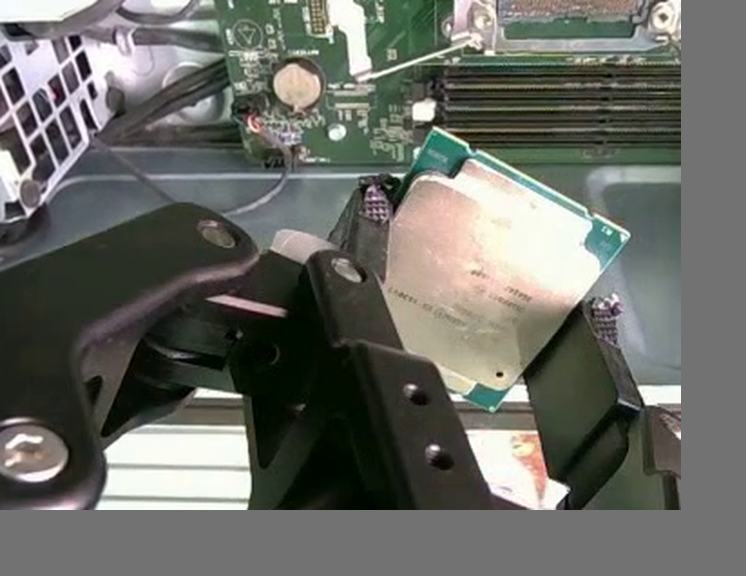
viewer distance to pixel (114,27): 0.33 m
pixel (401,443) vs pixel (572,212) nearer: pixel (401,443)
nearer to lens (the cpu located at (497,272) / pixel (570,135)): the cpu located at (497,272)
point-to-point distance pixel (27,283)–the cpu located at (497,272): 0.09 m
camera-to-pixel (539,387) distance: 0.15 m
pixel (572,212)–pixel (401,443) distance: 0.08 m
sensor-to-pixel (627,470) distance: 0.11 m
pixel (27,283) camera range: 0.09 m
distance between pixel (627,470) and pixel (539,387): 0.04 m
